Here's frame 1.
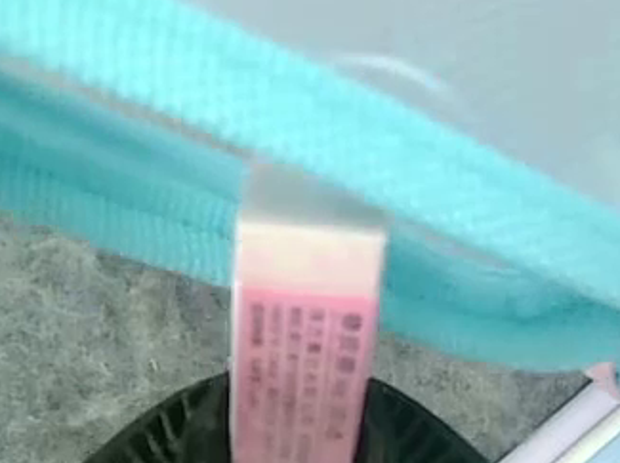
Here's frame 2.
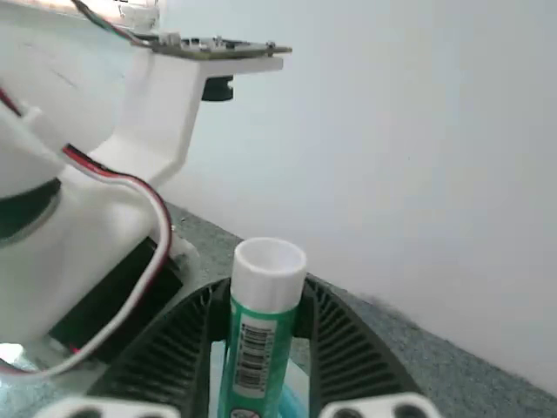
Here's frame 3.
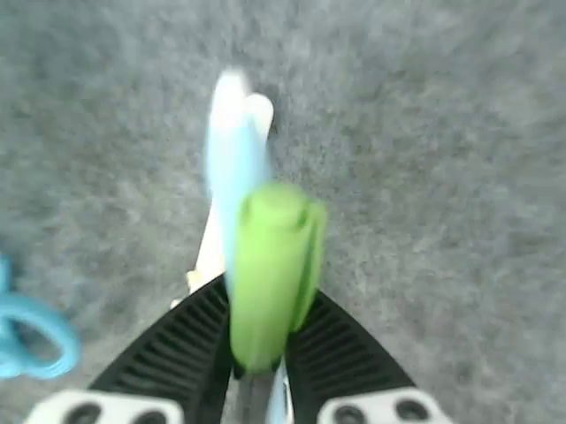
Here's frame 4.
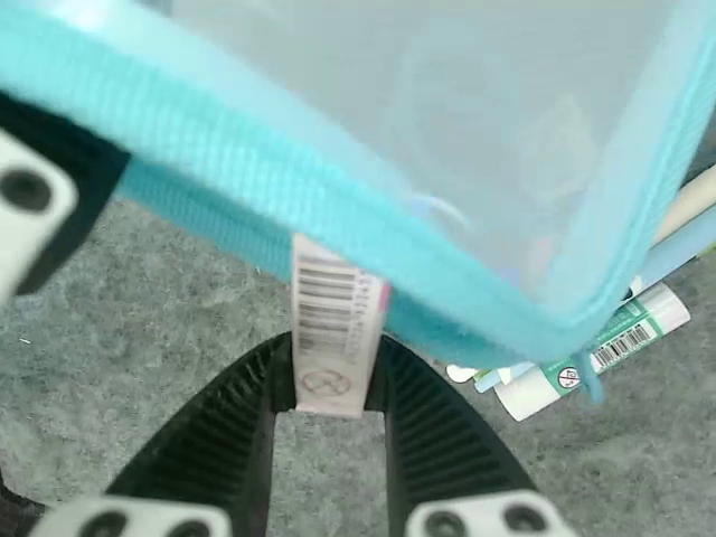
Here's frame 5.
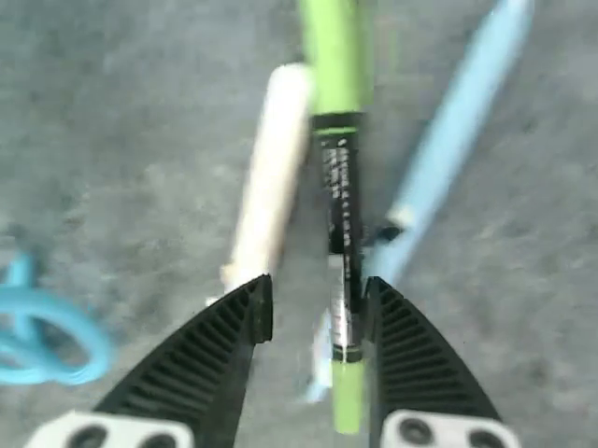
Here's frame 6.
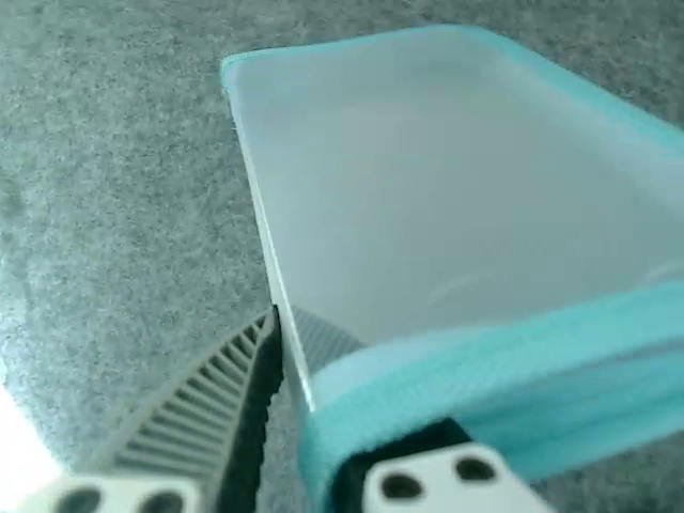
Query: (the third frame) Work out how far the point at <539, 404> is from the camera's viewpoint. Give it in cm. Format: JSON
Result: {"answer_cm": 16.5}
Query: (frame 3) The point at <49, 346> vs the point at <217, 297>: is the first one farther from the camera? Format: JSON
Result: {"answer": true}
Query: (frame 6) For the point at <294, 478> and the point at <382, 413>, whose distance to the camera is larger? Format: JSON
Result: {"answer": "point at <294, 478>"}
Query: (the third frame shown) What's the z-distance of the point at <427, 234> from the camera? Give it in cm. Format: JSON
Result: {"answer_cm": 15.0}
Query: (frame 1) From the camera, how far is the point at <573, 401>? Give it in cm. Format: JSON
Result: {"answer_cm": 22.7}
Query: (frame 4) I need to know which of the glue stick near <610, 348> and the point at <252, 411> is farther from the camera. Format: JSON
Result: {"answer": "glue stick near <610, 348>"}
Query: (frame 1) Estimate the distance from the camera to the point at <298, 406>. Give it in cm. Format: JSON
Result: {"answer_cm": 11.4}
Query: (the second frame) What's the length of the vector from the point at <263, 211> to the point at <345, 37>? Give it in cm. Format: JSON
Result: {"answer_cm": 23.0}
